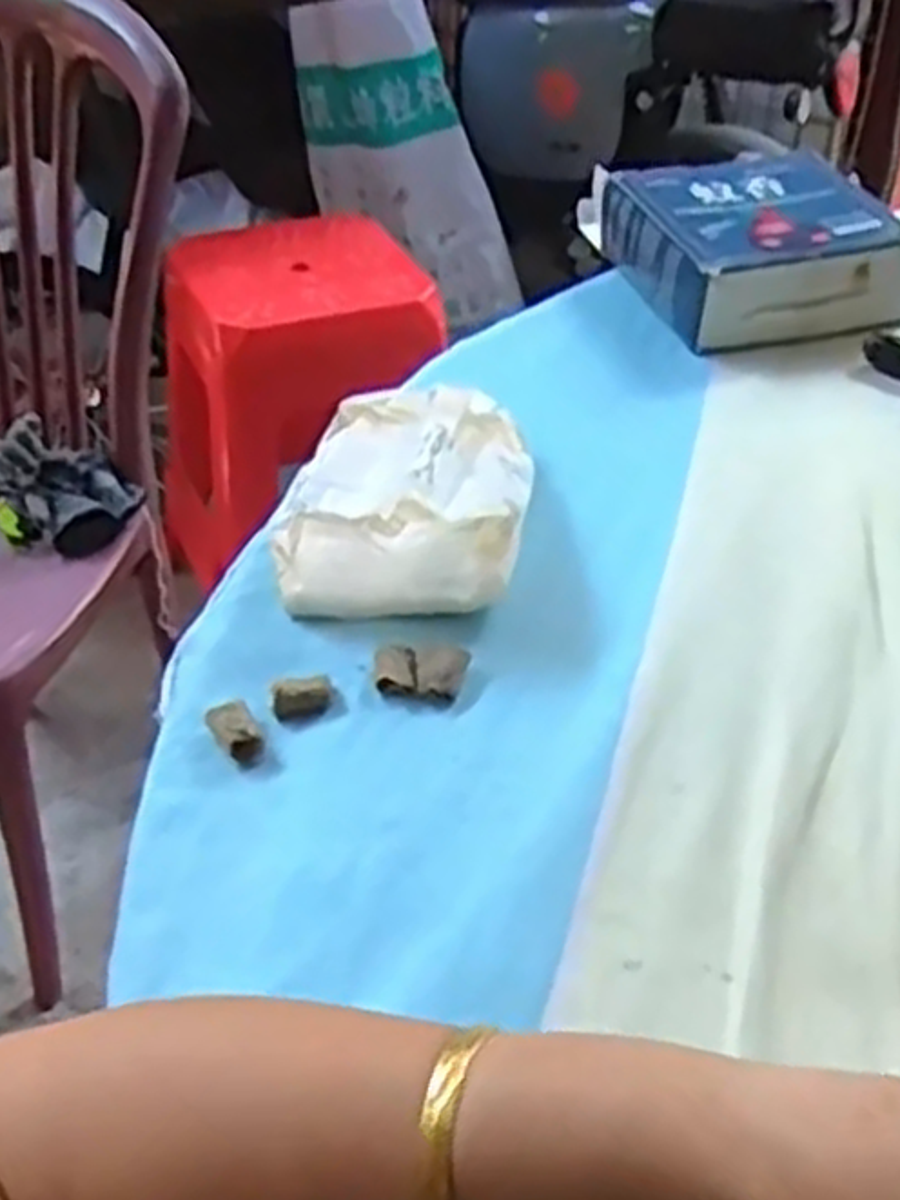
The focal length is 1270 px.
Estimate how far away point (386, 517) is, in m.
0.55
